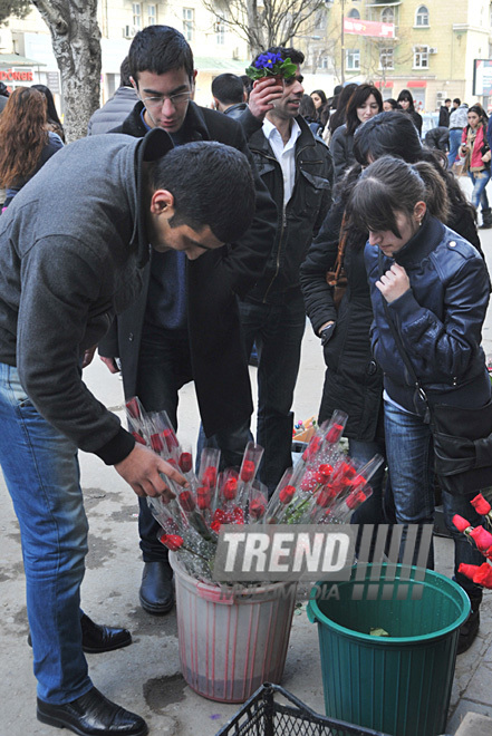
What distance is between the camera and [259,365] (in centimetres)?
383

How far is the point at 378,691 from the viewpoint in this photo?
7.17 ft

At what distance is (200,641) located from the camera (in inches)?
98.1

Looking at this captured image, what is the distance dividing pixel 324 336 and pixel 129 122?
3.68 feet

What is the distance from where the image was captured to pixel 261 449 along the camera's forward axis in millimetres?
2635

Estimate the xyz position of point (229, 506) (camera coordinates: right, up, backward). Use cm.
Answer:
(-5, -42, -250)

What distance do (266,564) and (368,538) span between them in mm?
848

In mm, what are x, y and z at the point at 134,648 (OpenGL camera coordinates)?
(-391, -982, -2877)

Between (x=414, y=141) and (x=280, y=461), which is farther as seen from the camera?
(x=280, y=461)

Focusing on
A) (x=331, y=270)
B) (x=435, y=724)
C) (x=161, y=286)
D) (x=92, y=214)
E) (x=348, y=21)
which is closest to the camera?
(x=92, y=214)

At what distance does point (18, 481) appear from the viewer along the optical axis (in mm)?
2262

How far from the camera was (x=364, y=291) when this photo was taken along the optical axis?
3145 mm

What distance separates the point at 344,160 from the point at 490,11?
54.4 meters

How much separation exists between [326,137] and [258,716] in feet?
42.1

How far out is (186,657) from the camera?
2592mm

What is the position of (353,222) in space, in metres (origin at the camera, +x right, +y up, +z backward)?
(0.38, 0.52, -2.92)

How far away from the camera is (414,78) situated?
52656mm

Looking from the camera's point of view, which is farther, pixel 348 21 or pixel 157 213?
pixel 348 21

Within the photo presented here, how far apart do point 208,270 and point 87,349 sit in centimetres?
64

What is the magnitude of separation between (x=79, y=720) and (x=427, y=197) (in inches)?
76.7

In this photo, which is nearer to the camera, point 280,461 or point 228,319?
point 228,319

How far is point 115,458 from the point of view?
209 centimetres

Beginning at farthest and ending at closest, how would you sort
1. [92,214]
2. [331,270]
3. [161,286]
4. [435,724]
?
1. [331,270]
2. [161,286]
3. [435,724]
4. [92,214]
